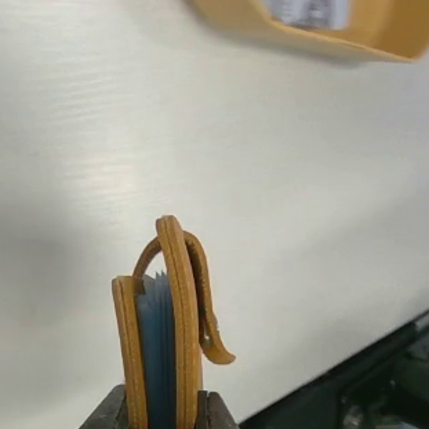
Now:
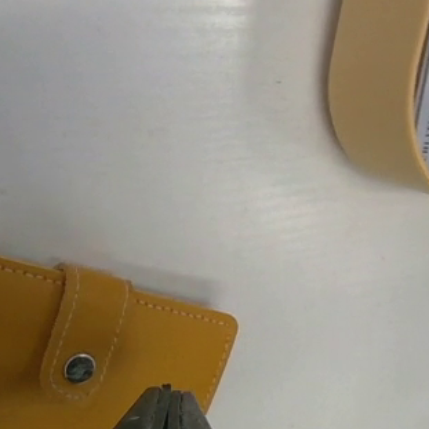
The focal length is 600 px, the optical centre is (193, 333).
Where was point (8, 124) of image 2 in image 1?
out of view
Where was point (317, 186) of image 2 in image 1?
[174, 35]
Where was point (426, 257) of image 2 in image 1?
[262, 107]
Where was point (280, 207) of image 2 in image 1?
[148, 50]
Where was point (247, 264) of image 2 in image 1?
[128, 99]
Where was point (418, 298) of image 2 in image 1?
[260, 143]
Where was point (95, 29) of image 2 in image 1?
out of view
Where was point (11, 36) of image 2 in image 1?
out of view
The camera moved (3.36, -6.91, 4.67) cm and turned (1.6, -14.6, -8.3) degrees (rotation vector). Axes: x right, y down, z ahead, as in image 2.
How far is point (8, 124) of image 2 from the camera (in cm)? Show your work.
In image 1: out of view, so can't triangulate
Depth by eye: about 16.0 cm
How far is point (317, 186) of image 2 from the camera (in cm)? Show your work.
In image 1: (174, 35)
Lens distortion: small
Corrected for the turn = (174, 35) rotated by (-1.6, 14.6, 8.3) degrees = (371, 58)
Disparity in y = 58 - 186 = -128 px
Pixels from centre = 58 - 333 = -275 px
Depth = (focal length * move down - pixels from centre * move ahead) / disparity = (600 * (-6.91) - (-275) * 4.67) / (-128) = (-4146 - (-1284.25)) / (-128) = -2861.75 / (-128) = 22.4 cm
